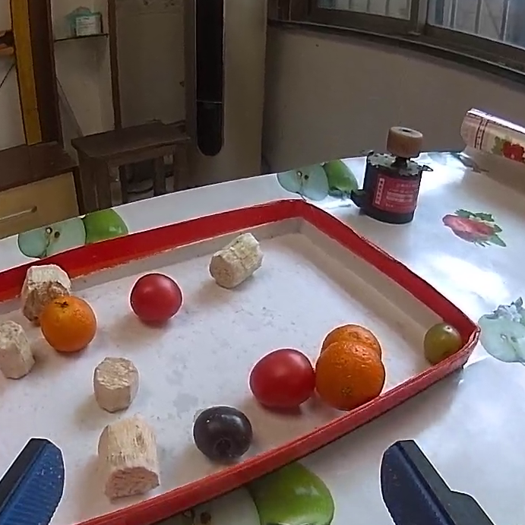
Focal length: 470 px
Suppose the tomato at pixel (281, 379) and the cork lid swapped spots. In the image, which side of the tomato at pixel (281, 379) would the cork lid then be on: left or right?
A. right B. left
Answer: B.
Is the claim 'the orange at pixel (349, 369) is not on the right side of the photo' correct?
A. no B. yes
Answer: A.
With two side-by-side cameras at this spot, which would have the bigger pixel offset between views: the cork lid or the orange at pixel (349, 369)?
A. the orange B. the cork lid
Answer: A.
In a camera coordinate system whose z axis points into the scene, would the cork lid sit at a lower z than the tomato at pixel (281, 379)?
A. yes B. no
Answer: B.
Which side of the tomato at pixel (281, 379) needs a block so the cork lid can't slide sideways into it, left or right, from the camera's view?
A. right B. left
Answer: A.
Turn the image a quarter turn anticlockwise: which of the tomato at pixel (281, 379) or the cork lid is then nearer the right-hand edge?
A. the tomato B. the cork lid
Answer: A.
